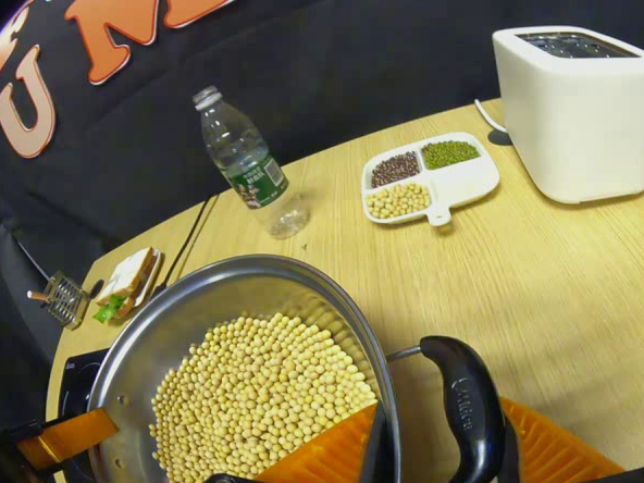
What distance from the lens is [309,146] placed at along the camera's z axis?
2.106ft

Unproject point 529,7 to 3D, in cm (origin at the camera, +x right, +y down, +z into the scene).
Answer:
(30.1, -46.9, 38.9)

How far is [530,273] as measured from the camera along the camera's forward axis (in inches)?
9.17

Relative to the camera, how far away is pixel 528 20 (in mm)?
409

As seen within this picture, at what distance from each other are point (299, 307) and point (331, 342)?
0.03 metres

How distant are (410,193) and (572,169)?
16.8cm

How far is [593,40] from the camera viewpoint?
8.65 inches

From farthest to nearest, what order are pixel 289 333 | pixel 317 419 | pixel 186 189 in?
1. pixel 186 189
2. pixel 289 333
3. pixel 317 419

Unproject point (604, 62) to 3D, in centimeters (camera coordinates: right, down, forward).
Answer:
(18.4, -15.3, 15.6)

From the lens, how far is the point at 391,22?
0.46 meters

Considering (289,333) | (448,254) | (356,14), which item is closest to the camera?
(289,333)

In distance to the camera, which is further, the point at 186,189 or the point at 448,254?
the point at 186,189

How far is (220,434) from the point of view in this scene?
20.1 cm

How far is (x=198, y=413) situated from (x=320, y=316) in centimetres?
13.3

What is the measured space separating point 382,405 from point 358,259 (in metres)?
0.23

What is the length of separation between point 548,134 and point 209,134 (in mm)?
330

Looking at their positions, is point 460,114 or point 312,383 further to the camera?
point 460,114

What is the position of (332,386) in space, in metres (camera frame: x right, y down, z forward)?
(0.001, 0.095, 0.189)

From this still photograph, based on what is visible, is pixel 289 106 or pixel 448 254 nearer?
pixel 448 254

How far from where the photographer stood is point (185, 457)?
0.20 m

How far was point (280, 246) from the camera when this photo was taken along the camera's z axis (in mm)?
433

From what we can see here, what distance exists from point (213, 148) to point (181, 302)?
7.54 inches

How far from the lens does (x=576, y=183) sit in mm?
232
